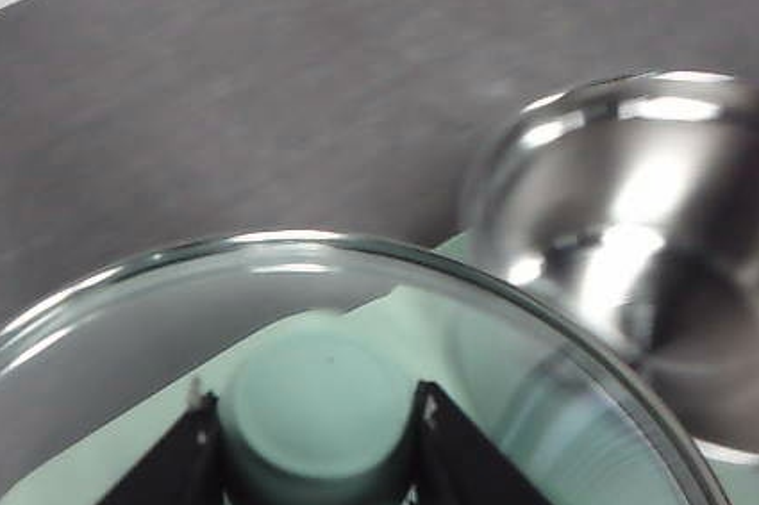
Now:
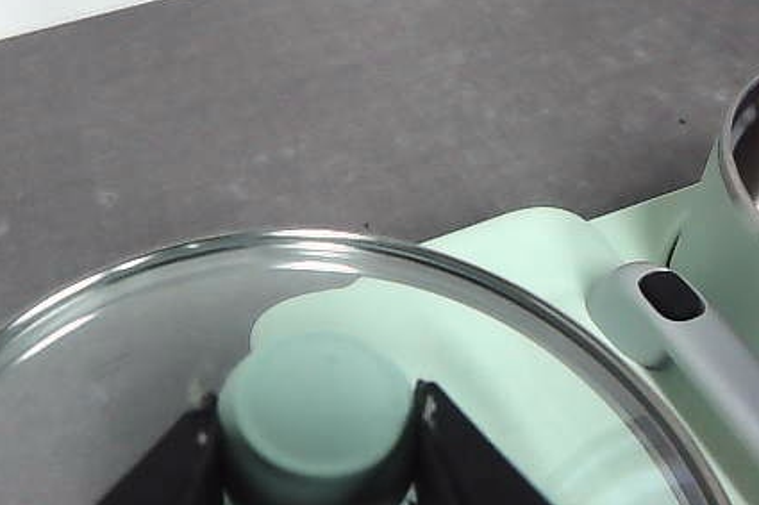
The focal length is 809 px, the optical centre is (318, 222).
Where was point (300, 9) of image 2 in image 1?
[34, 56]
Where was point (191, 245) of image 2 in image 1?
moved
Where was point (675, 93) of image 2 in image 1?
[450, 95]
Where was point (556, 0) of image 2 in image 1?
[317, 2]
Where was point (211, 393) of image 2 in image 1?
moved
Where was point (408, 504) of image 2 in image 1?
on the gripper
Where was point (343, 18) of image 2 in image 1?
[85, 60]
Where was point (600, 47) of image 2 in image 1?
[369, 52]
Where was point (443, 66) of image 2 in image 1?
[203, 103]
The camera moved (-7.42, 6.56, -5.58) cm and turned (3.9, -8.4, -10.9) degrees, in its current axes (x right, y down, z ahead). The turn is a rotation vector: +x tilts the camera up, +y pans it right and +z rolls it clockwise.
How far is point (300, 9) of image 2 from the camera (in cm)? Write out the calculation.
Same point in image 1: (34, 56)
Lens distortion: small
Corrected for the turn = (34, 56) rotated by (-3.9, 8.4, 10.9) degrees = (193, 80)
Parallax in x = 193 − 300 = -107 px
Pixels from centre = 193 − 318 = -125 px
Depth = (focal length × move right − pixels from centre × move ahead) / parallax = (809 × (-7.42) − (-125) × (-5.58)) / (-107) = (-6002.78 − 697.5) / (-107) = -6700.28 / (-107) = 62.6 cm
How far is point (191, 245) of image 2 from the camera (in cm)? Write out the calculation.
Same point in image 1: it moved, so can't triangulate
Depth by eye ≈ 19.0 cm
